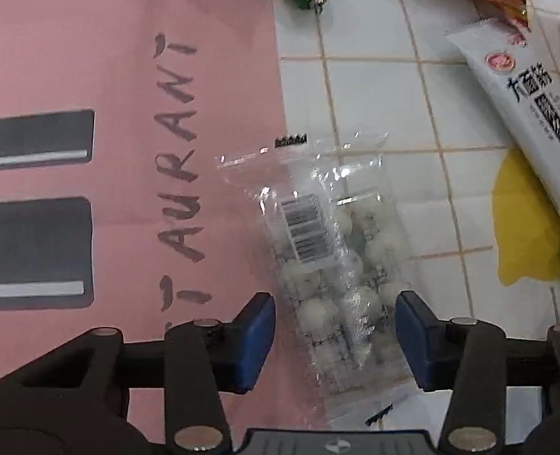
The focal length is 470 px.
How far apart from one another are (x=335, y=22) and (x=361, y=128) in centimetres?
5.9

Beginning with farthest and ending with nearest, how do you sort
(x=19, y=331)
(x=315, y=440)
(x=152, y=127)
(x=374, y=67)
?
(x=374, y=67)
(x=152, y=127)
(x=19, y=331)
(x=315, y=440)

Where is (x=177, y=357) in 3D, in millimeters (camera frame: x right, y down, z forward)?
(-21, 26, 89)

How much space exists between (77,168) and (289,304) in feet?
0.33

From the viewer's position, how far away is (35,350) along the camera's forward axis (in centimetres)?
15.9

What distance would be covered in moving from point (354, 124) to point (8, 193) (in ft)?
0.50

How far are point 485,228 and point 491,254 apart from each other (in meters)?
0.01

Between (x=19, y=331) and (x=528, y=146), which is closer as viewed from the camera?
(x=19, y=331)

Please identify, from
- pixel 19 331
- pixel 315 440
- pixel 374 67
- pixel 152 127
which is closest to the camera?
pixel 315 440

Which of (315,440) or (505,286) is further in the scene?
(505,286)

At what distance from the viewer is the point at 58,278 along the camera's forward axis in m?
0.17

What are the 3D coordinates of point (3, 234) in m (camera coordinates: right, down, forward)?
(-0.114, 0.005, 0.167)

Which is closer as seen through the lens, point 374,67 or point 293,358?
point 293,358

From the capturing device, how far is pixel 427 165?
0.663 ft

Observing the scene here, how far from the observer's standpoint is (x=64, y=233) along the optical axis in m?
0.17

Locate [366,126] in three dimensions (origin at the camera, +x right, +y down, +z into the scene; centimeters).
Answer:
(3.8, -4.5, 20.2)

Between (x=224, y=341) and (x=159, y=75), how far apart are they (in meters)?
0.13

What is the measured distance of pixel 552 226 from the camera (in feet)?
0.67

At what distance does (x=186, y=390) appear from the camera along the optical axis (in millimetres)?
78

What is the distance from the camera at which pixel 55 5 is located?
0.19m

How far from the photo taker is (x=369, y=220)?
187mm

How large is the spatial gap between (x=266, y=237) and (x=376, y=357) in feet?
0.21

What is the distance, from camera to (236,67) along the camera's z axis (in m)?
0.20
